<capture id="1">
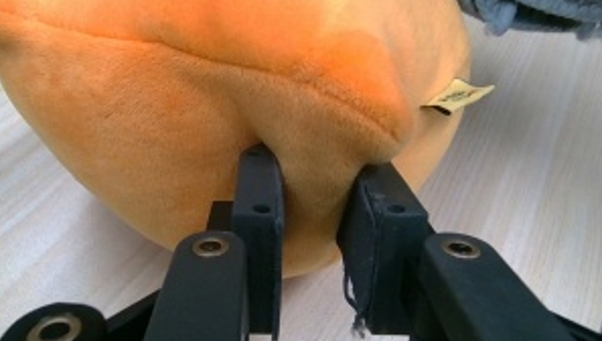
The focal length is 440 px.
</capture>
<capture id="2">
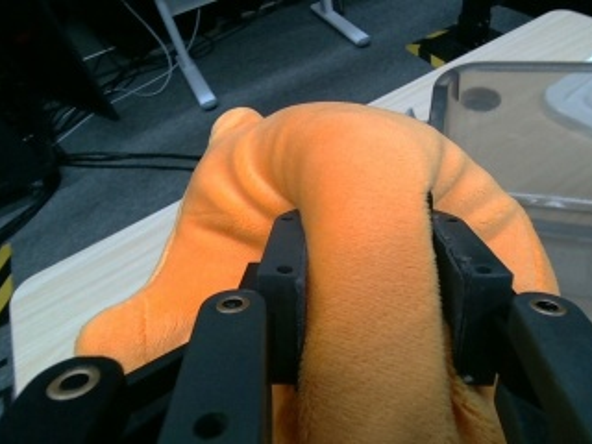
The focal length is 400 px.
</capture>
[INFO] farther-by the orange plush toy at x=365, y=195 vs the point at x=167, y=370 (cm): 2.1
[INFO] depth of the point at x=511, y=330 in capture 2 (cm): 6.7
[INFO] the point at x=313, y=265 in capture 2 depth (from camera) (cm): 8.6
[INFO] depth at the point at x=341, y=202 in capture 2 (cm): 9.0
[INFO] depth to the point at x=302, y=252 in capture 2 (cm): 8.5
